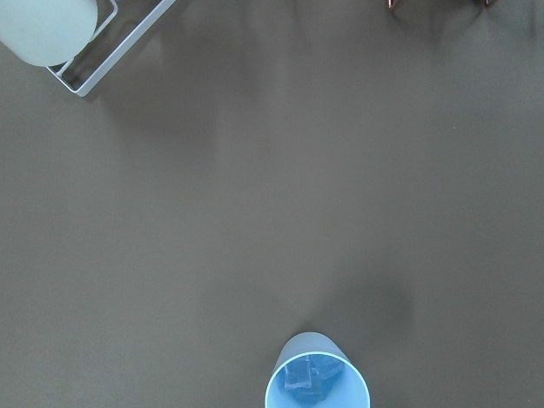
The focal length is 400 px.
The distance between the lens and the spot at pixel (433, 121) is 37.8 cm.
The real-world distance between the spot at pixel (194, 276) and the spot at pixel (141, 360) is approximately 9.5 cm.
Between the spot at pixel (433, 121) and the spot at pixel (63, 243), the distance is 36.7 cm.
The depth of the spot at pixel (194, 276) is 38.2 cm.
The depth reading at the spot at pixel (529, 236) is 37.3 cm.
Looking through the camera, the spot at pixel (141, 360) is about 38.2 cm away.
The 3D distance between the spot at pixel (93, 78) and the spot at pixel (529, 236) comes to 43.1 cm.
